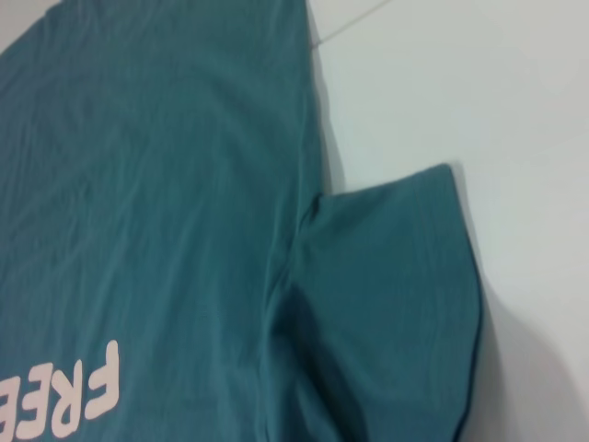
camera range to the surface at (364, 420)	263 millimetres
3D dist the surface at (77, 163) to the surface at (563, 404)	442 millimetres
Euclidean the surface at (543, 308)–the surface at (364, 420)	95 millimetres
